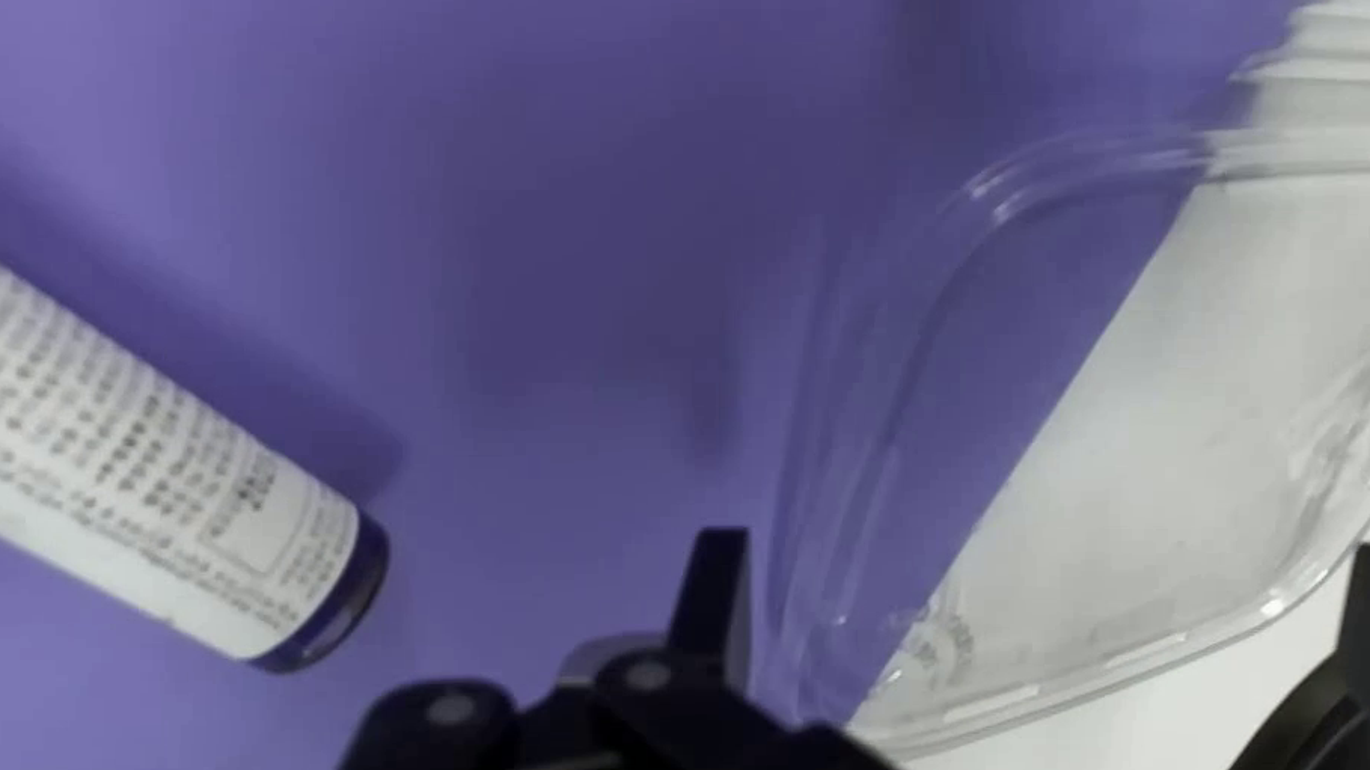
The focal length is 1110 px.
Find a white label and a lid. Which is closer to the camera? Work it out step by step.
White label: at (38, 433), depth ≈ 11.5 cm
Lid: at (1144, 365), depth ≈ 24.0 cm
Depths: 11.5 < 24.0
Closer: white label
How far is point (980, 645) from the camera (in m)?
0.252
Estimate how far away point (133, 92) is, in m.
0.126
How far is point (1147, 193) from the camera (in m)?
0.218
